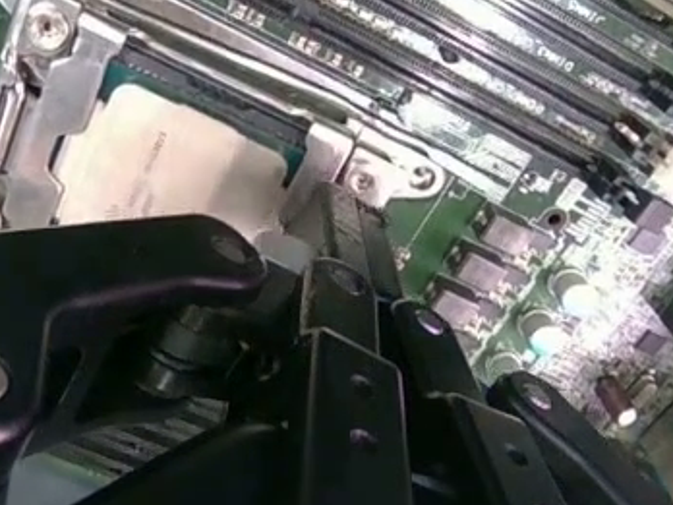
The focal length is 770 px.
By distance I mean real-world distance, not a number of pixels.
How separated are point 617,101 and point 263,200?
7.6cm

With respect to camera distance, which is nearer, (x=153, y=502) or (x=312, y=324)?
(x=153, y=502)

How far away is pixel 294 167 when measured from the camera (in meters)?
0.161

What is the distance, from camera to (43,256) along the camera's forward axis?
8.7 cm

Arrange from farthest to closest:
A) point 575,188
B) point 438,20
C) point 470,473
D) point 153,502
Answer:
1. point 575,188
2. point 438,20
3. point 470,473
4. point 153,502

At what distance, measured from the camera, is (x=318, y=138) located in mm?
158

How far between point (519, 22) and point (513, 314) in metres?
0.070

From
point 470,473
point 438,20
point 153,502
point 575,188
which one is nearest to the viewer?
point 153,502

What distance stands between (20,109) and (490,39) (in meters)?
0.096

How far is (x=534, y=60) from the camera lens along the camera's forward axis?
0.158 meters

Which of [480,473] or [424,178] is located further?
[424,178]

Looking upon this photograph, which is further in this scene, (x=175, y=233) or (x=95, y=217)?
(x=95, y=217)

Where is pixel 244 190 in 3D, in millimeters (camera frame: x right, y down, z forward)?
(-19, -13, 160)

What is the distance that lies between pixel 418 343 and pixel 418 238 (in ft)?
0.203

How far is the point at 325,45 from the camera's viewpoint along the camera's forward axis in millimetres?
154

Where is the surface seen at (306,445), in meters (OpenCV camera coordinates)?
(-0.003, 0.020, 0.077)

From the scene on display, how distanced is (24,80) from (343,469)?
4.43 inches

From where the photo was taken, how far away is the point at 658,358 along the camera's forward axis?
0.196 metres

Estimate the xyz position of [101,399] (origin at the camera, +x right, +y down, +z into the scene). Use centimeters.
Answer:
(-3.2, 2.0, 10.0)

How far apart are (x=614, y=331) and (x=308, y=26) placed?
0.105m

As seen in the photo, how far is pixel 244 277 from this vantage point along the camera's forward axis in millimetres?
106

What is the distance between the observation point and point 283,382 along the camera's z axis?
0.313 ft

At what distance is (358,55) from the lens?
155 mm
